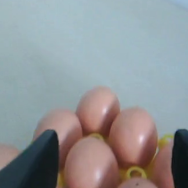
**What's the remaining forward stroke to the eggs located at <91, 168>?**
7 cm forward.

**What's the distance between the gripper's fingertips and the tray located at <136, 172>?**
Roughly 12 cm.

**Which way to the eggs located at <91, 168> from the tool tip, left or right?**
Going by the photo, left.

